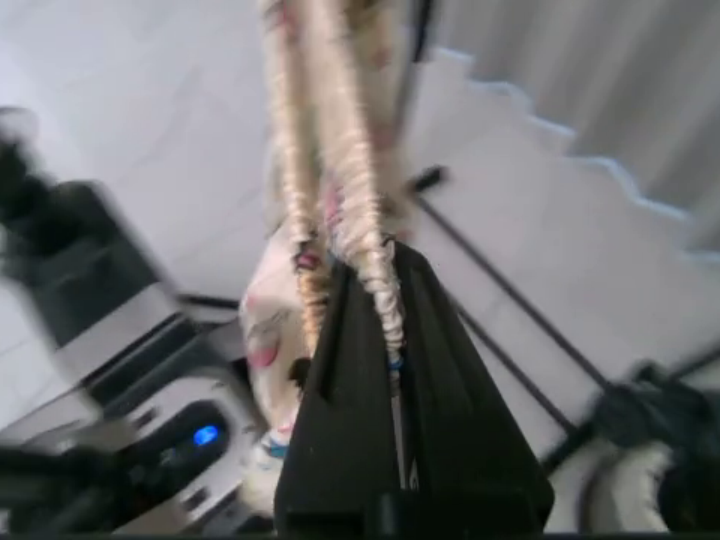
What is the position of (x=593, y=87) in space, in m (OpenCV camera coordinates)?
(0.639, -0.501, 1.342)

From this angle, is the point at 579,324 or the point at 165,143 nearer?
the point at 579,324

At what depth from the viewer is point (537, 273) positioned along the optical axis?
49.27 inches

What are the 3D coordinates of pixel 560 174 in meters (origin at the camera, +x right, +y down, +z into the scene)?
(0.581, -0.278, 1.425)

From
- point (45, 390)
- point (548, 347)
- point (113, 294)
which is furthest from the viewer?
point (548, 347)

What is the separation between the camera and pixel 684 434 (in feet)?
1.908

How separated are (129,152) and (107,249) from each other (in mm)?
874

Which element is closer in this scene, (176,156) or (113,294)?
(113,294)

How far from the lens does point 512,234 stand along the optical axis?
1.308 meters

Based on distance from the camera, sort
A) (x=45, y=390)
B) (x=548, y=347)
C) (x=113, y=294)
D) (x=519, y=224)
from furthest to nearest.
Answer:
(x=519, y=224), (x=548, y=347), (x=45, y=390), (x=113, y=294)

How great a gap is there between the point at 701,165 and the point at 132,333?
1356 millimetres

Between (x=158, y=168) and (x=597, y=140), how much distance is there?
1.247 metres

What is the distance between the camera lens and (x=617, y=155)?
4.646 ft

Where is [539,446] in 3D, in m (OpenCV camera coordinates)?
(0.378, 0.374, 1.031)

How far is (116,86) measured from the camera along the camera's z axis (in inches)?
57.92

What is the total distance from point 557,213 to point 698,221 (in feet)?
1.127

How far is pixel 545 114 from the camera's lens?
151.4 cm

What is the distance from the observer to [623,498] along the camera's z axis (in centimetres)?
65.9

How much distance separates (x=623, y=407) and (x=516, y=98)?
3.822 feet

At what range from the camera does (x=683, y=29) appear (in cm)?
111.3

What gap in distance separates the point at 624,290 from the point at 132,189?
1.313 meters

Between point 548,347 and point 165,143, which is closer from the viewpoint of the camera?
point 548,347

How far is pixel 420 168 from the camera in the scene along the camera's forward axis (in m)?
1.404
